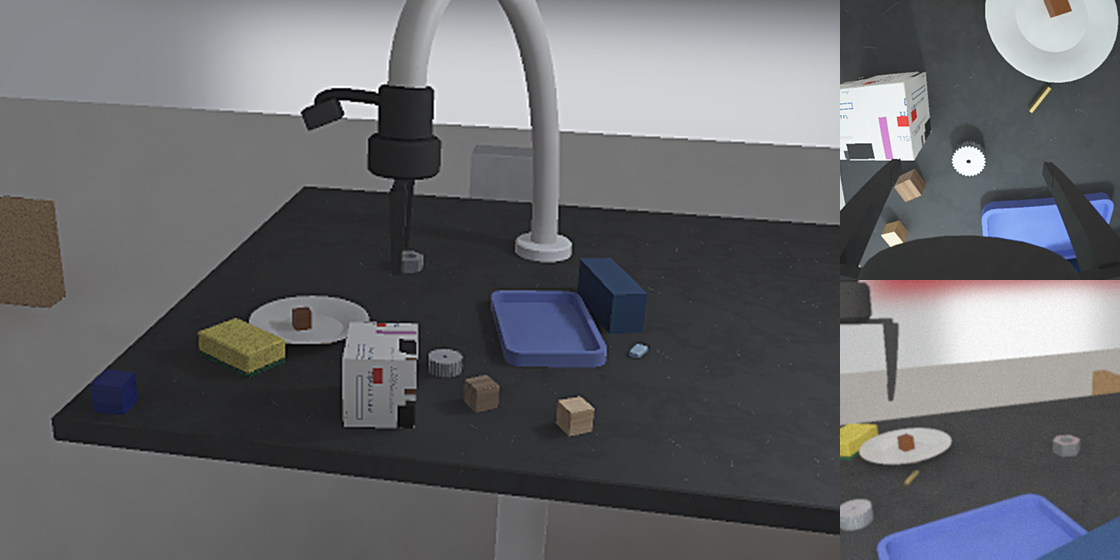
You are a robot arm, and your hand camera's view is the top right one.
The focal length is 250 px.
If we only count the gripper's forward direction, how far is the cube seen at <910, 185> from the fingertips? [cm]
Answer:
around 10.7 cm
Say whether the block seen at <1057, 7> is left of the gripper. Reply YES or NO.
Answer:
NO
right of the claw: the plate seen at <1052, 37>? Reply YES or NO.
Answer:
YES
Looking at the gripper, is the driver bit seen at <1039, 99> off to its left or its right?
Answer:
right
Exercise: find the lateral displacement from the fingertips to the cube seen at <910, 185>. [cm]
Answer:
8.2 cm to the left
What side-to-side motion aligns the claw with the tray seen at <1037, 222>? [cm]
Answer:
9.7 cm to the right
